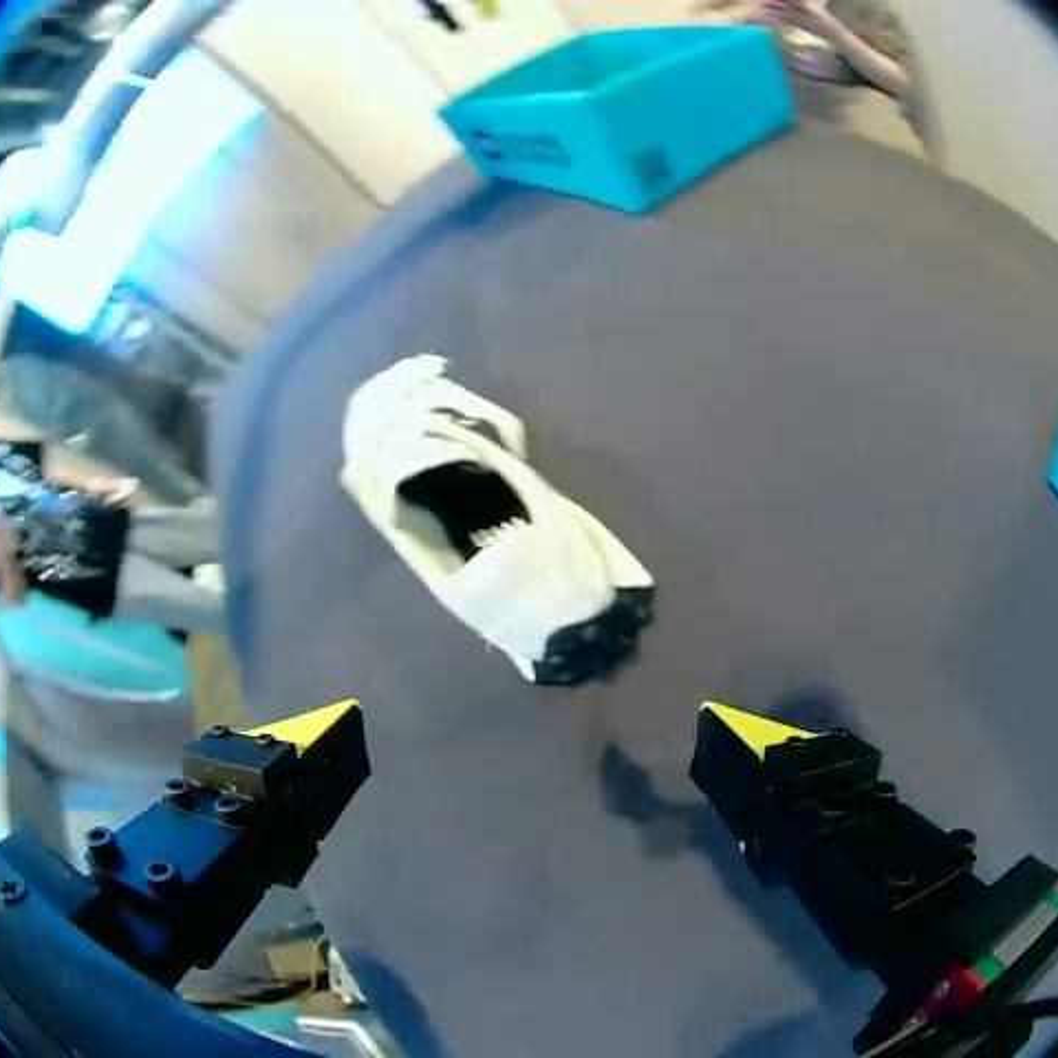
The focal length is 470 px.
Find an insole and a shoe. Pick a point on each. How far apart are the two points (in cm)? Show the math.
Insole: pixel (468, 497), depth ≈ 28.3 cm
Shoe: pixel (508, 552), depth ≈ 17.1 cm
Difference in the image plane ≈ 4.4 cm
Depth difference = 28.3 − 17.1 = 11.2 cm
Total distance = √(difference in the image plane² + depth difference²) = √(4.4² + 11.2²) = 12.0 cm
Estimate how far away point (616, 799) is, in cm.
22.7
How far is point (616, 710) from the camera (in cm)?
24.5
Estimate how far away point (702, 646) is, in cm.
23.6
